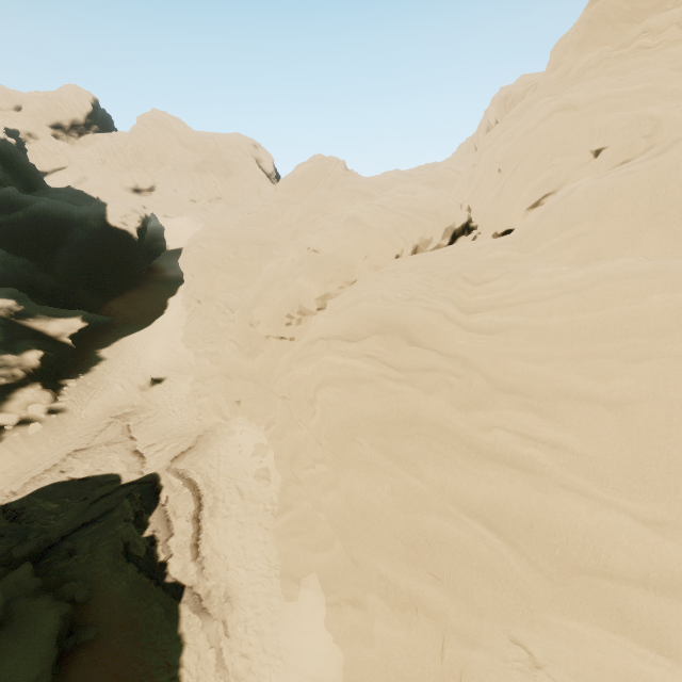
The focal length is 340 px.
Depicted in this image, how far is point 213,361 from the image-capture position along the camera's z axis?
87.9 feet

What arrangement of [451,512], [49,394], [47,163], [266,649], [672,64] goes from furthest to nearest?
[47,163] > [49,394] > [672,64] > [266,649] > [451,512]

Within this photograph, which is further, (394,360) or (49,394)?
(49,394)

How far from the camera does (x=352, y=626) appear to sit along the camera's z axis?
10047mm

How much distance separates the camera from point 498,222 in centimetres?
1755

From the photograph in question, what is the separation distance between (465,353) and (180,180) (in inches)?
3443

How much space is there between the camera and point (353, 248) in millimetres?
16906

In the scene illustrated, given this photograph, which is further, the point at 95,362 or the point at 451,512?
the point at 95,362

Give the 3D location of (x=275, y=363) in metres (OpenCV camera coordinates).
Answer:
(-4.10, 1.43, 21.31)

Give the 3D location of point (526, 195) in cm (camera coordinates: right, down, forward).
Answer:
(884, -692, 1622)

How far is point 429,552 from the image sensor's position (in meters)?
8.23

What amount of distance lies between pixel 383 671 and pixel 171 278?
178 ft

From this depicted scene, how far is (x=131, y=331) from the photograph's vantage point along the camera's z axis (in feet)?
127

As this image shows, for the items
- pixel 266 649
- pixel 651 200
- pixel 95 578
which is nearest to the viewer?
pixel 651 200

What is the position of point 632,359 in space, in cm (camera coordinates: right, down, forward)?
(677, 43, 792)

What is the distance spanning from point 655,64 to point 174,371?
35720 millimetres

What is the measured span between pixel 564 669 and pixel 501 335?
7.28m

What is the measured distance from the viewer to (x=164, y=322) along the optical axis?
38.8 meters

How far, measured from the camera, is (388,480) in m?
9.04

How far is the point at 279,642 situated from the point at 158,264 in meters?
55.3

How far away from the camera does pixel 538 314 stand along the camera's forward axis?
32.1ft

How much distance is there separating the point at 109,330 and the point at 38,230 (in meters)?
17.0

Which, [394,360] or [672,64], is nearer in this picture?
[394,360]
